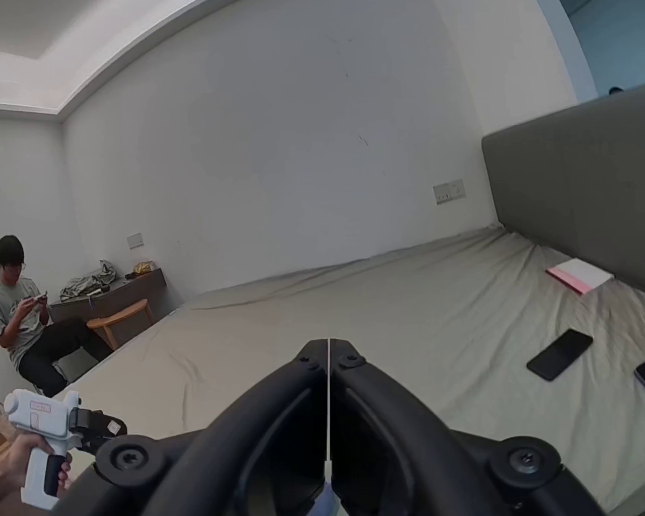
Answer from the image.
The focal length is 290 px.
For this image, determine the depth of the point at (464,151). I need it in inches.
about 53.9in

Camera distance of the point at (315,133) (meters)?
about 1.486m

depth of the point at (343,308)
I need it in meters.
about 1.078m

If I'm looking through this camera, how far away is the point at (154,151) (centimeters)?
about 168.4cm

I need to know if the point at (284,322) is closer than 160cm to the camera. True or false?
true

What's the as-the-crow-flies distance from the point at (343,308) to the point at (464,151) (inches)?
about 42.5in

